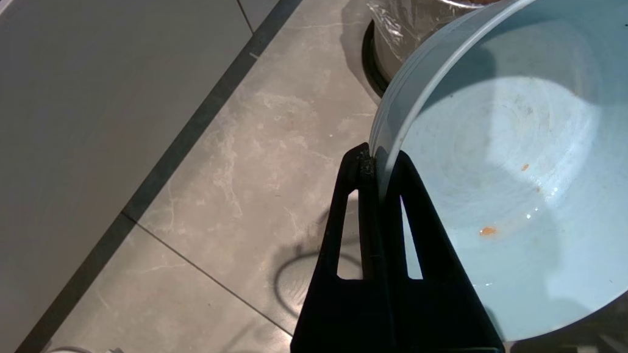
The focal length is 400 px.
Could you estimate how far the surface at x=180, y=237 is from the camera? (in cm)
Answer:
67.0 centimetres.
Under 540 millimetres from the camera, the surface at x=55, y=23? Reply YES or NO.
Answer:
YES.
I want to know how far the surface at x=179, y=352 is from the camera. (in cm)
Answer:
63.3 centimetres.
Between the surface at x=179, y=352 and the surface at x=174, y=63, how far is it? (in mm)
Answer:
438 millimetres.
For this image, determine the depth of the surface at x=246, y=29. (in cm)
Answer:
58.9 centimetres.
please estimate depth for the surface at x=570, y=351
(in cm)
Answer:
59.5 centimetres.
